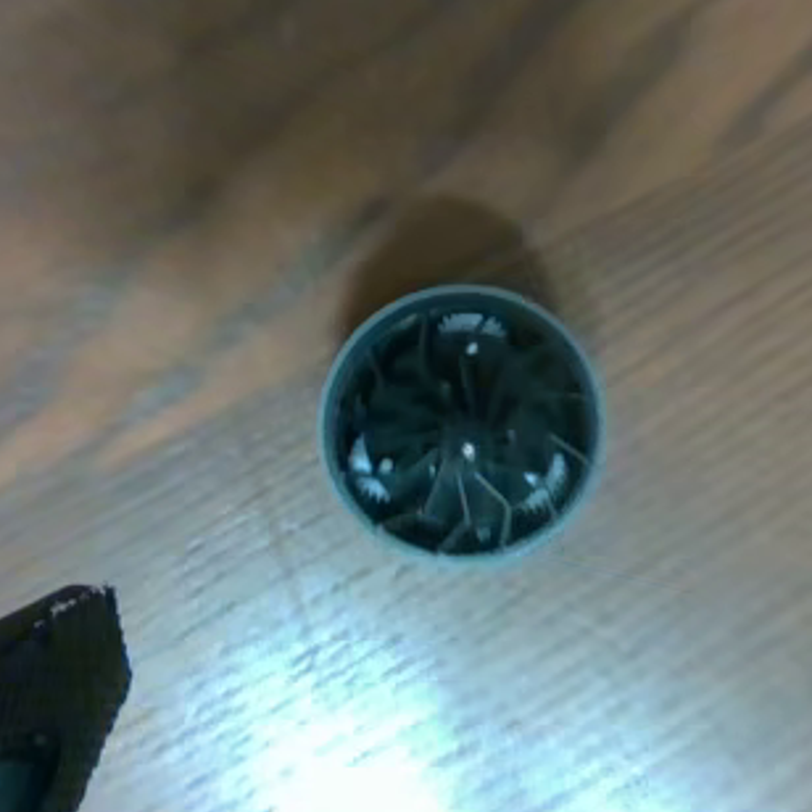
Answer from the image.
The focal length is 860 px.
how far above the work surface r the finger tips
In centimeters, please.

I'd estimate 8.1 cm.

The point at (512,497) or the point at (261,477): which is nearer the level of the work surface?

The point at (261,477) is lower.

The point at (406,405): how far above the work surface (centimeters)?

It's 2.3 cm up.

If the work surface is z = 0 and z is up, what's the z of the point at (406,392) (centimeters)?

It's 2.3 cm up.

